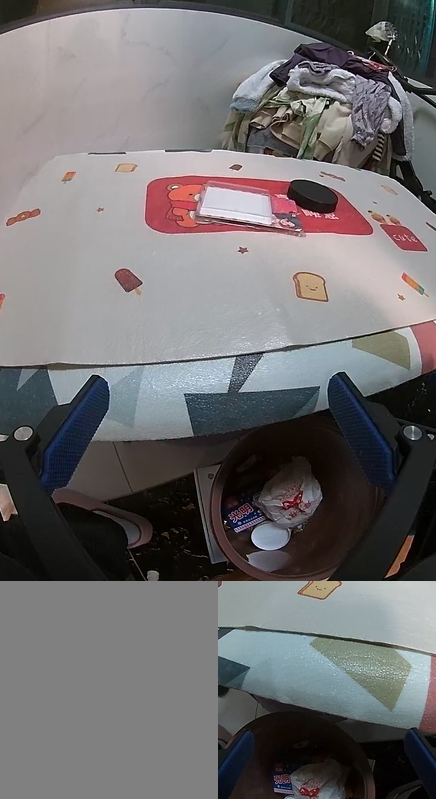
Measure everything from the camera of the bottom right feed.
Query: the camera and pixel column 431, row 724 less than 200 millimetres apart? Answer yes or no.
Result: yes
Query: What is the distance between the camera and pixel column 434, row 785? Use a full sentence.
Result: Pixel column 434, row 785 lies at roughly 70 millimetres from the camera.
Query: What distance is pixel column 336, row 643 from the camera at? Use a full sentence.
Result: Pixel column 336, row 643 appears at a camera distance of 156 millimetres.
Query: Checking: how far is pixel column 373, row 629 from pixel column 434, row 785? Use a full sentence.
Result: Going straight from pixel column 373, row 629 to pixel column 434, row 785 covers 131 millimetres.
Query: What distance separates pixel column 336, row 643 from pixel column 378, row 586? Use a full sentence.
Result: distance from pixel column 336, row 643 to pixel column 378, row 586 is roughly 96 millimetres
Query: What distance separates pixel column 373, row 629 from the camera? Use a full sentence.
Result: Pixel column 373, row 629 lies at roughly 156 millimetres from the camera.
Query: camera to pixel column 433, row 585 distance pls
Use a full sentence.
Result: Pixel column 433, row 585 appears at a camera distance of 177 millimetres.
Query: How far does pixel column 290, row 656 sit from pixel column 431, row 724? Use a full sentence.
Result: From pixel column 431, row 724 to pixel column 290, row 656 it is 128 millimetres.
